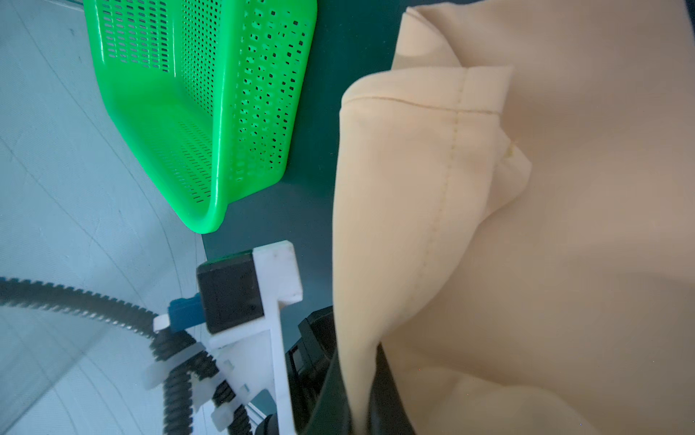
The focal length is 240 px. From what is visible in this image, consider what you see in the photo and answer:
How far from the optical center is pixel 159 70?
0.384m

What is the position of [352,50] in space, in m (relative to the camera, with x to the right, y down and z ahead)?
(-0.003, -0.126, 0.206)

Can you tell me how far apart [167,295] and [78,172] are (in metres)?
0.238

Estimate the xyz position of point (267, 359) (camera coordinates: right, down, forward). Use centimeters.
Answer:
(-4.4, 6.9, 12.1)

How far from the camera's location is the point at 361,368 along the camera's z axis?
0.235 feet

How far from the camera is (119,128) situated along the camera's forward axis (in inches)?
12.85

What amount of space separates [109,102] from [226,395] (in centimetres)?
43.7

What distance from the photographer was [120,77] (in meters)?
0.357

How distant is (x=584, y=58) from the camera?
0.099 meters

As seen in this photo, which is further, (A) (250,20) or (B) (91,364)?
(B) (91,364)

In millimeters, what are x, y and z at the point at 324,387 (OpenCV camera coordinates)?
(-9, 46, 67)

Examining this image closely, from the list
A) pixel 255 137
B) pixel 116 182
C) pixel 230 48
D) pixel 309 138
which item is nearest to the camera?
pixel 230 48

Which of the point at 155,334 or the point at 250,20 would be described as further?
the point at 250,20

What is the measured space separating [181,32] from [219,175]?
0.332m

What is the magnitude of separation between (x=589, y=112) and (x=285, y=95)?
0.696ft

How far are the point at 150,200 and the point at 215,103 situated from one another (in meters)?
0.408

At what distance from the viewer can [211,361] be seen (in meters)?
0.112

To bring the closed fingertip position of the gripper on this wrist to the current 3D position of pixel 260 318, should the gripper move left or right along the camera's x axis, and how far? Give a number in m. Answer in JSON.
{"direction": "left", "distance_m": 0.044}

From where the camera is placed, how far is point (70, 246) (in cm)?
38.0

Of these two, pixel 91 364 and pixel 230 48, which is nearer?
pixel 230 48

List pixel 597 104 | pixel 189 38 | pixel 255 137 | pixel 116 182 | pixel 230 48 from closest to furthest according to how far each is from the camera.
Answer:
pixel 597 104 → pixel 230 48 → pixel 255 137 → pixel 189 38 → pixel 116 182

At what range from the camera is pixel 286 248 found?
12.4 centimetres

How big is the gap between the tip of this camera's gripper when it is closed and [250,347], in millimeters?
57

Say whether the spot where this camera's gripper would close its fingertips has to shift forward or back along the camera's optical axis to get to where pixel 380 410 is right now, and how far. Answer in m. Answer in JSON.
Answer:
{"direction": "back", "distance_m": 0.033}

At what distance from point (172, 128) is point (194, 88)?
0.086 m

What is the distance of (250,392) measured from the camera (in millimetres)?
119

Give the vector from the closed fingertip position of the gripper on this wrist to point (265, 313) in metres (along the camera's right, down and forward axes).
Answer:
(-0.043, -0.004, 0.023)
